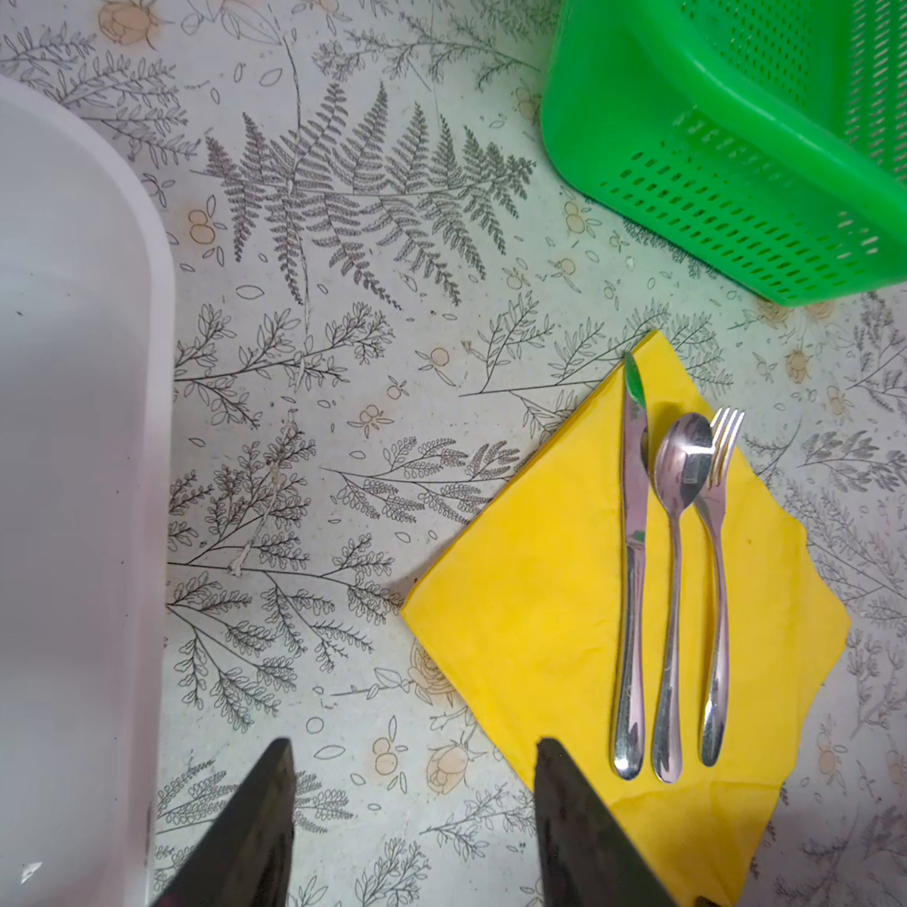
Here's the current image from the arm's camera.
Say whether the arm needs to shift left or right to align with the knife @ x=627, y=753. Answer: right
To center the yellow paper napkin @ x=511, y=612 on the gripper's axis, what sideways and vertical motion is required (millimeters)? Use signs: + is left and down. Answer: [-43, 61]
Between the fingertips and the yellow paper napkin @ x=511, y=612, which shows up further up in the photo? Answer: the yellow paper napkin @ x=511, y=612
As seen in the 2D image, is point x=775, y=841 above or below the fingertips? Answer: below
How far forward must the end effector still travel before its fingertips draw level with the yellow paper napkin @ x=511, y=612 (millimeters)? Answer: 109
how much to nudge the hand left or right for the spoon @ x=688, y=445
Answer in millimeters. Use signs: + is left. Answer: -133
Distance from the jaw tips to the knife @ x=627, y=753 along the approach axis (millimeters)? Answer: 89
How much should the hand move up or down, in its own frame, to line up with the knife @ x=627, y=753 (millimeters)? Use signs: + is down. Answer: 120
